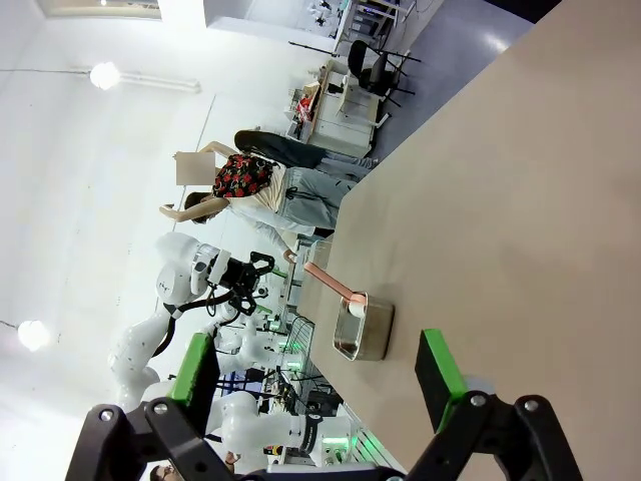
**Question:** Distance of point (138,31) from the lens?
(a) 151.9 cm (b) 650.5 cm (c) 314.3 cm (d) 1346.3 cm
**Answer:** (c)

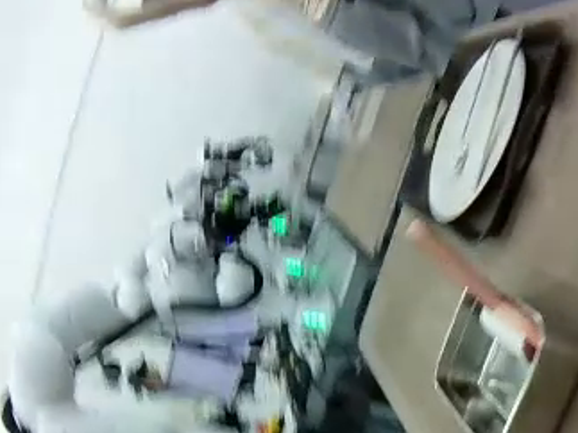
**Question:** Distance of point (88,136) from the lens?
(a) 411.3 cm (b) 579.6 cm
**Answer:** (a)

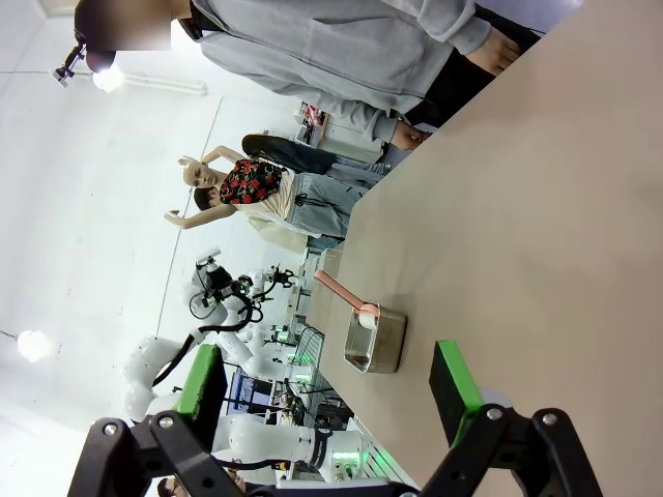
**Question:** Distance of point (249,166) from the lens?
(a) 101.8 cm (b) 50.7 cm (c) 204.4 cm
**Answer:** (c)

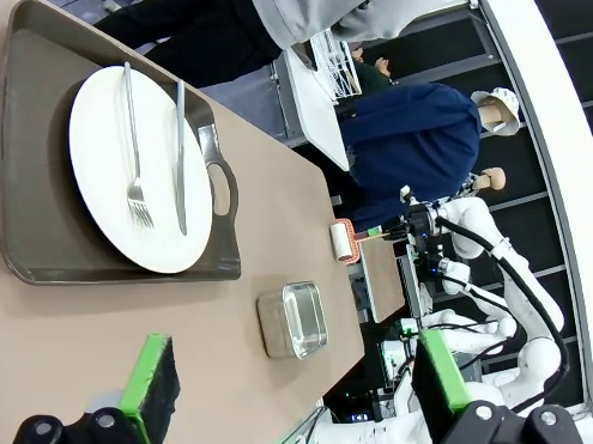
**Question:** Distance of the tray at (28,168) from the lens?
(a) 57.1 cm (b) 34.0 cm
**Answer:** (b)

